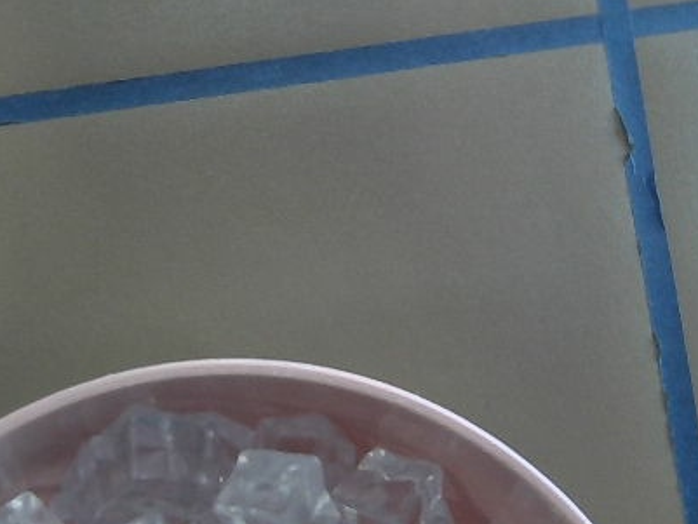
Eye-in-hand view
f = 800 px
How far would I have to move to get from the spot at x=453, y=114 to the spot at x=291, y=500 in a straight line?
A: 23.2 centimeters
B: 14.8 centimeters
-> B
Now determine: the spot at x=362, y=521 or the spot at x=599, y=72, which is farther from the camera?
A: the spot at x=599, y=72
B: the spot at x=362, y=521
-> A
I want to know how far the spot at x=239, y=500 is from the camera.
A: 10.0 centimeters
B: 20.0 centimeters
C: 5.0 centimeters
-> B
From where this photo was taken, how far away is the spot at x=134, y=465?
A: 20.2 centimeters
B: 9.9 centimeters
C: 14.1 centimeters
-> A
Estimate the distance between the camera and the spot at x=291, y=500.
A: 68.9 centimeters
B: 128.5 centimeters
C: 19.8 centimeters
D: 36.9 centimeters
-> C
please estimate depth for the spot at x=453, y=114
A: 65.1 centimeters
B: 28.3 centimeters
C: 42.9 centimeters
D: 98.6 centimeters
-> B
